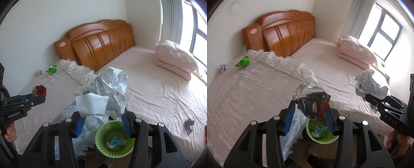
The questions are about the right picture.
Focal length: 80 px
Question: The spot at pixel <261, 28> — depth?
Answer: About 0.426 meters.

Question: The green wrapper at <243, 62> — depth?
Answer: About 0.301 meters.

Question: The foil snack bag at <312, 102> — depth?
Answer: About 0.101 meters.

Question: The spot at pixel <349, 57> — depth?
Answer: About 1.100 meters.

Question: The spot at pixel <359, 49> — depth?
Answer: About 0.932 meters.

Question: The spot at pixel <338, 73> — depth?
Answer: About 0.913 meters.

